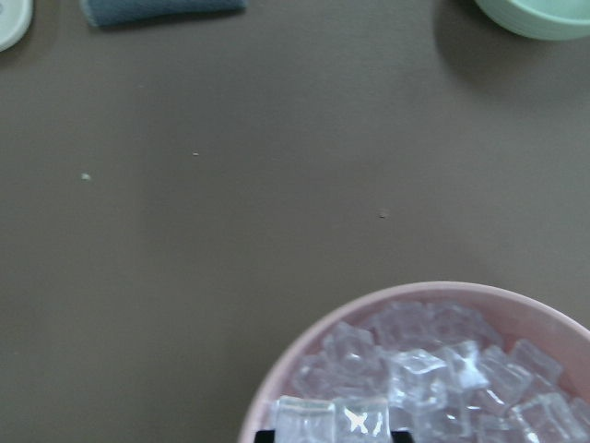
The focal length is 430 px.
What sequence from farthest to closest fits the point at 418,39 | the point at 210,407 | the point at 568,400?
the point at 418,39
the point at 210,407
the point at 568,400

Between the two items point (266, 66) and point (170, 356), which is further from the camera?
point (266, 66)

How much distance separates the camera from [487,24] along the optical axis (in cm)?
31.1

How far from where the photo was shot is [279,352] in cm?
29.3

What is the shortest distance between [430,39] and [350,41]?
0.192 ft

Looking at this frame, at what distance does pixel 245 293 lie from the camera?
299 mm

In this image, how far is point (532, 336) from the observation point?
0.217m

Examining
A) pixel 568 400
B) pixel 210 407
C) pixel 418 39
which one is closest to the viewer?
pixel 568 400

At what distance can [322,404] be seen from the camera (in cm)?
15.5

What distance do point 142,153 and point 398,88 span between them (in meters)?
0.194

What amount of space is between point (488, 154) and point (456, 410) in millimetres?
173

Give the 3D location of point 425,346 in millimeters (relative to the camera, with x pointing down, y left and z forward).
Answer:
(66, -68, 224)

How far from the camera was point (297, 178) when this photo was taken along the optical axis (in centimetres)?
30.7

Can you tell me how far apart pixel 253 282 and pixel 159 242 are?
0.075 meters

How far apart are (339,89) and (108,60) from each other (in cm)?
17.8

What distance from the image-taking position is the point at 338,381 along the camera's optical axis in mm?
225

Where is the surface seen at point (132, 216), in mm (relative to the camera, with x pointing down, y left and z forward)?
(-3, 120, 311)

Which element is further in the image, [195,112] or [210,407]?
[195,112]

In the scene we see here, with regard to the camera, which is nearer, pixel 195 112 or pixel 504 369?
pixel 504 369

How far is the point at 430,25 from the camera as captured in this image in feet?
1.027

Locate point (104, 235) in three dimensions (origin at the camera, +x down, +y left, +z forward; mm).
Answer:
(11, 140, 311)

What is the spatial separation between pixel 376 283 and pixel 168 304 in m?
0.147

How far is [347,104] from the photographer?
1.018ft
